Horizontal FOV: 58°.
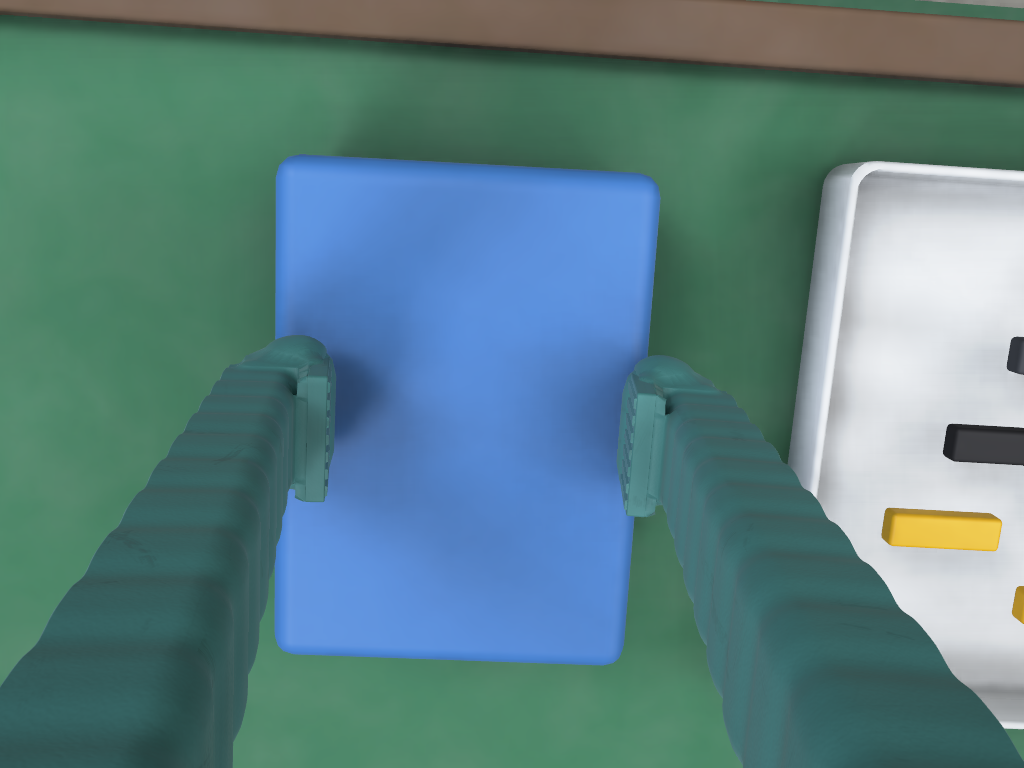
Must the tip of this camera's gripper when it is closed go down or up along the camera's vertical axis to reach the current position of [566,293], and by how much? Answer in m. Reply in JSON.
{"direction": "up", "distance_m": 0.043}

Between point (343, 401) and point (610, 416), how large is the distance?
9.2cm

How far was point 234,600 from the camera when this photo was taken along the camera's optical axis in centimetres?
13.5

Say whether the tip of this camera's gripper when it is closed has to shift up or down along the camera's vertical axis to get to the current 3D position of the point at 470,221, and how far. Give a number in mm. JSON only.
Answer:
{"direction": "up", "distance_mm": 66}

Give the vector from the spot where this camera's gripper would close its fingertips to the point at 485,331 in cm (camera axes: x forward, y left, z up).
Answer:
(1.2, -0.2, 3.0)

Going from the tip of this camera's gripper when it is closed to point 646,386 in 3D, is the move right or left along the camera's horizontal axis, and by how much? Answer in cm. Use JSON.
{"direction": "right", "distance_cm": 5.1}

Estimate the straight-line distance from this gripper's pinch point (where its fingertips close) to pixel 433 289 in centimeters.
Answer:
4.7

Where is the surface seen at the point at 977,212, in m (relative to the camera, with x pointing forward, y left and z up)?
(0.396, -0.199, 0.073)

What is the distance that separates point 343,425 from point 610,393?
0.305 feet

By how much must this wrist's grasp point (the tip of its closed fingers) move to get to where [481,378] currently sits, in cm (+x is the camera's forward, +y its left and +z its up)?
(1.5, 0.0, 1.4)

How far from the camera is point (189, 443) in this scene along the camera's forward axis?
0.637 ft

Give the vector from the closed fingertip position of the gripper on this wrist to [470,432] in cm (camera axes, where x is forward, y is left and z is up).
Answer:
(1.9, 0.4, -0.5)

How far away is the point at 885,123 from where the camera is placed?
392 mm

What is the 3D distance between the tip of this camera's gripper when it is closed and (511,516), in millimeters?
44

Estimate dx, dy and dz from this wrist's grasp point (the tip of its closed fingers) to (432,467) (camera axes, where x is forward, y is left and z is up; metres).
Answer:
(0.021, 0.017, -0.017)

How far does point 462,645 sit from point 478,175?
167mm

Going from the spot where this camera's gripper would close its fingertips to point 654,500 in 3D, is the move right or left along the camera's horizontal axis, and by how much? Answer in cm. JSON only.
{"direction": "right", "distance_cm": 5.3}

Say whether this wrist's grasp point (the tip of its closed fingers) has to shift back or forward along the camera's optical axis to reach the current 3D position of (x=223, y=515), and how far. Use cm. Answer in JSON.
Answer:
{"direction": "back", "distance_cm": 14.8}

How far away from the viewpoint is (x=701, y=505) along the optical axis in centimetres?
20.0

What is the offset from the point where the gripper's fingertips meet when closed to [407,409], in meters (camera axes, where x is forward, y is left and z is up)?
(0.016, 0.025, 0.003)
